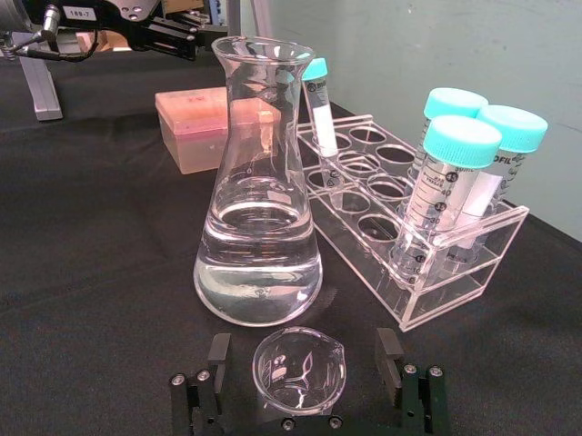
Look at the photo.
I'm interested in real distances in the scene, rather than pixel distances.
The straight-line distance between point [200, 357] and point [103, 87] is 18.3 inches.
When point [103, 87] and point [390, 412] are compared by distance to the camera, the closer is point [390, 412].
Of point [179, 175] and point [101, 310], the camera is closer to point [101, 310].
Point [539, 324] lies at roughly 9.3 inches from the camera.
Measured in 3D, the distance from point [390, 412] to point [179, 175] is 10.6 inches.
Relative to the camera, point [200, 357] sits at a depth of 7.9 inches.
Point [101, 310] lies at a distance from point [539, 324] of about 11.2 inches.
